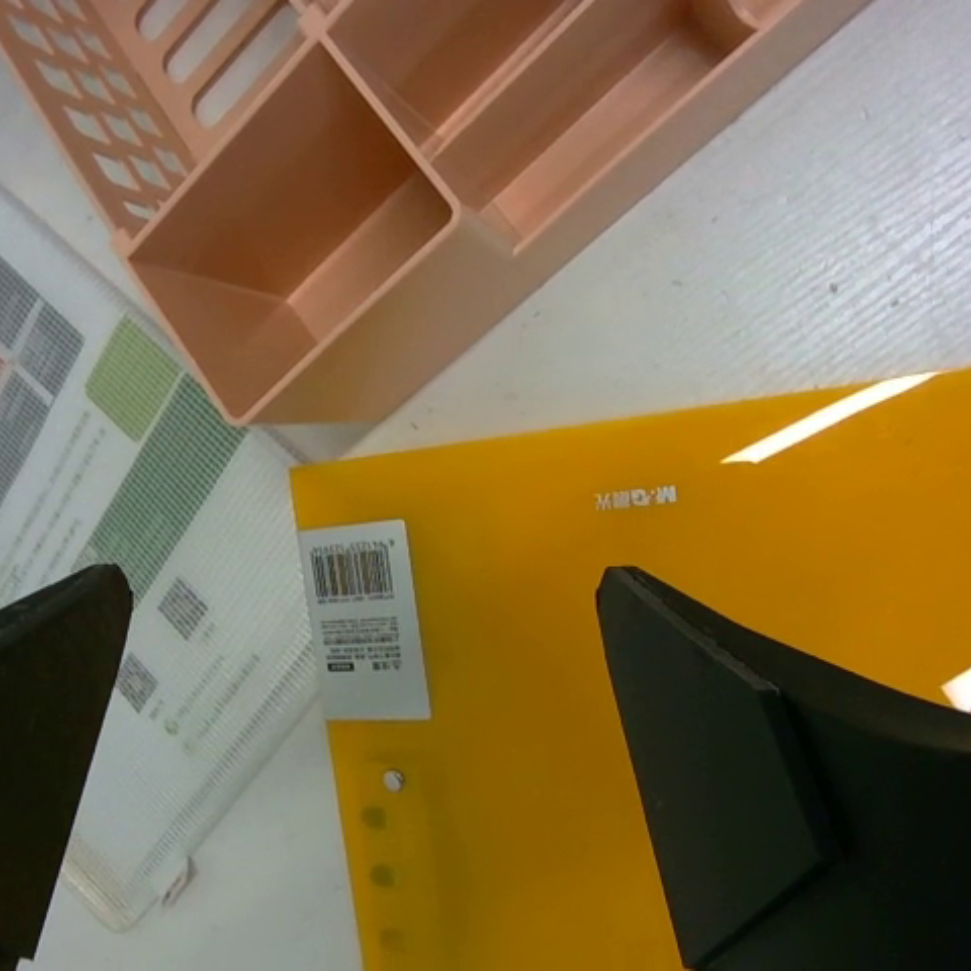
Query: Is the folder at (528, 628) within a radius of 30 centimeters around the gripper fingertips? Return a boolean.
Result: True
